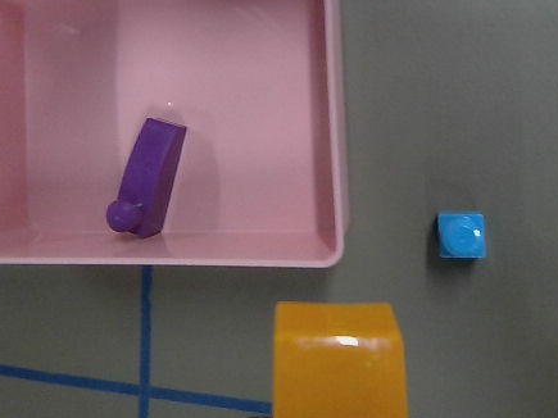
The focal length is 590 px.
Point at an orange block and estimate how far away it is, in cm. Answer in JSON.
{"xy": [340, 380], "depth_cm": 14.6}
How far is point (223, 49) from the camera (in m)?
0.509
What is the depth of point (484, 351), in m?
0.449
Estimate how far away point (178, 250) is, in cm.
44.6
